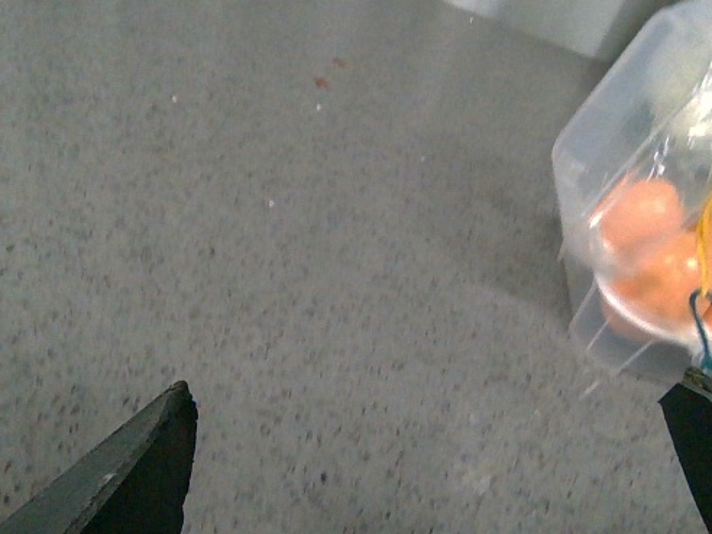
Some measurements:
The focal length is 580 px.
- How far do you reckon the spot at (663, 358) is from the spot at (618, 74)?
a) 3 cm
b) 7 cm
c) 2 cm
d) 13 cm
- d) 13 cm
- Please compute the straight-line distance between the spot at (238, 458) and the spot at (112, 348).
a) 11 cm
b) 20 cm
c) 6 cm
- c) 6 cm
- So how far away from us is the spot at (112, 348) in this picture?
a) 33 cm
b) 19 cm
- b) 19 cm
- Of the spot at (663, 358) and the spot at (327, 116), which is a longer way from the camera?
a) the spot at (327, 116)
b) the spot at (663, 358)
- a) the spot at (327, 116)
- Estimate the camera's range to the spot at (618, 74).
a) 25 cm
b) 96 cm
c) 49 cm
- a) 25 cm
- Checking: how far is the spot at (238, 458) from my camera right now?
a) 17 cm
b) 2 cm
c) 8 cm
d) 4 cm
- a) 17 cm
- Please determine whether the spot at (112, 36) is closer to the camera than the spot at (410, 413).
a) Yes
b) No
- b) No
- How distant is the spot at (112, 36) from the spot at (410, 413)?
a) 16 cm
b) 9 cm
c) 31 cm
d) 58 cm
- c) 31 cm
